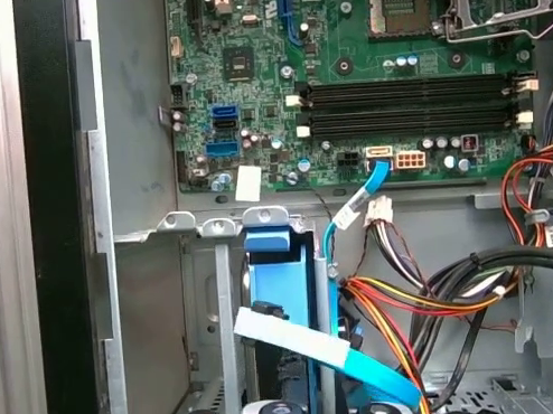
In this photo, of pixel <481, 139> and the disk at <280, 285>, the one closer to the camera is the disk at <280, 285>.
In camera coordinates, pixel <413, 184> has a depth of 31.5 centimeters.
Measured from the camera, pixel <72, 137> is 15.9 centimeters away.
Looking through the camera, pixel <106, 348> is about 16.6 centimeters away.
